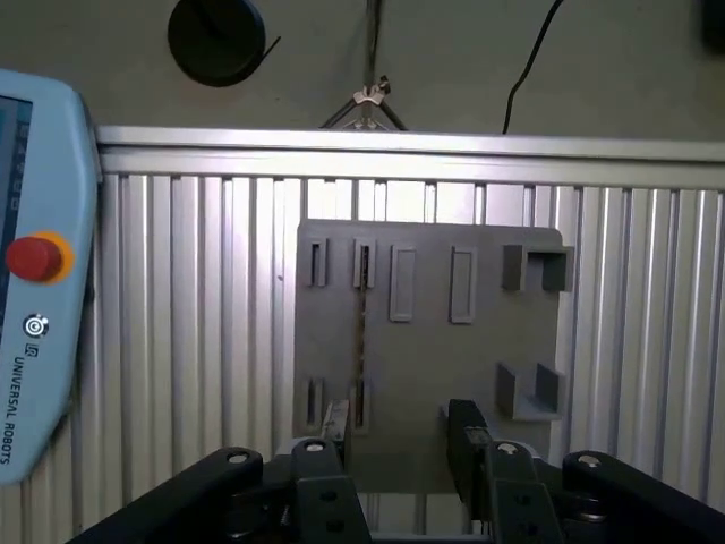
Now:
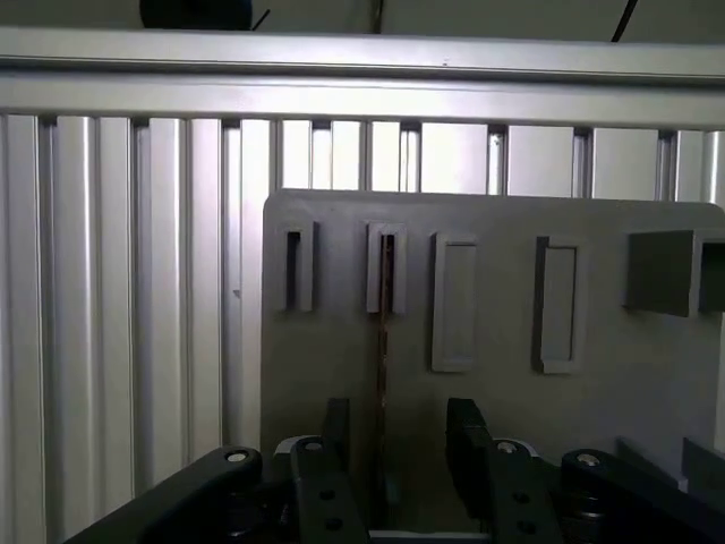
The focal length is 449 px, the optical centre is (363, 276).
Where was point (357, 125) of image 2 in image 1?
[350, 181]
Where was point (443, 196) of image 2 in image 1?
[398, 223]
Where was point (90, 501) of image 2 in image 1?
[196, 395]
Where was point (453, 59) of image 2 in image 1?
[405, 144]
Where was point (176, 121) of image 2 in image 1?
[247, 179]
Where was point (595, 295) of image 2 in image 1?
[484, 279]
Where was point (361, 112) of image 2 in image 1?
[353, 175]
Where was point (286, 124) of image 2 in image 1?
[309, 181]
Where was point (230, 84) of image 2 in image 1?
[278, 158]
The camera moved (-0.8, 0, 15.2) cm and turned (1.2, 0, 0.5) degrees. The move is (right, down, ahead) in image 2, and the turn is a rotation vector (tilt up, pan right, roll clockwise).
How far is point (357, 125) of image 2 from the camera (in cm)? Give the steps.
In image 1: (350, 181)
Lens distortion: small
Corrected for the turn = (350, 181) rotated by (-1.2, 0, -0.5) degrees = (349, 191)
Parallax in y = 191 - 125 = 66 px
Pixels from centre = 191 - 276 = -85 px
Depth = (focal length * move down - pixels from centre * move ahead) / parallax = (449 * 0 - (-85) * 15.2) / 66 = (0 - (-1292)) / 66 = 1292 / 66 = 19.6 cm
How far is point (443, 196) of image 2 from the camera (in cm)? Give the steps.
In image 1: (398, 223)
Lens distortion: small
Corrected for the turn = (398, 223) rotated by (-1.2, 0, -0.5) degrees = (397, 232)
Parallax in x = 397 - 443 = -46 px
Pixels from centre = 397 - 363 = 34 px
Depth = (focal length * move right - pixels from centre * move ahead) / parallax = (449 * (-0.8) - 34 * 15.2) / (-46) = (-359.2 - 516.8) / (-46) = -876 / (-46) = 19.0 cm
